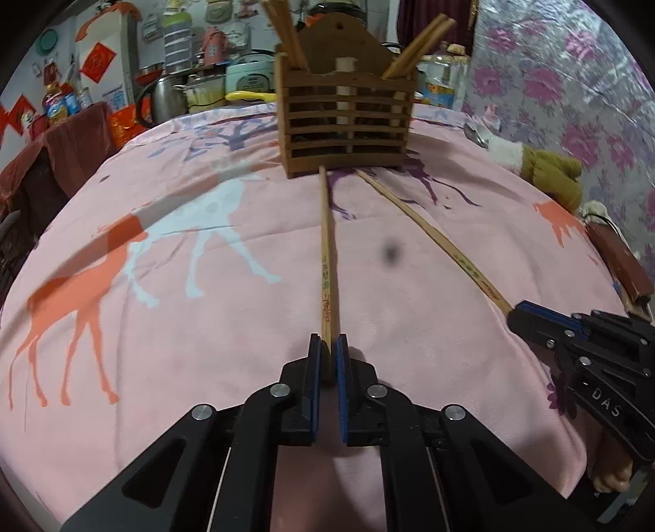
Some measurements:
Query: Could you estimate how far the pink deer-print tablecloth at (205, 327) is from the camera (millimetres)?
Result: 132 millimetres
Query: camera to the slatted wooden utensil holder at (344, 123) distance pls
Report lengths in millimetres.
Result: 226 millimetres
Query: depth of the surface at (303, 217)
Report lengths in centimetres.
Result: 20.3 centimetres
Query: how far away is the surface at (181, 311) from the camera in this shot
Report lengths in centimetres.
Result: 13.8 centimetres
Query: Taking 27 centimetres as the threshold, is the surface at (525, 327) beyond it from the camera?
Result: nope
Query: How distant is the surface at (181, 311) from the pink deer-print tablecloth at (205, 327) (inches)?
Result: 0.9 inches
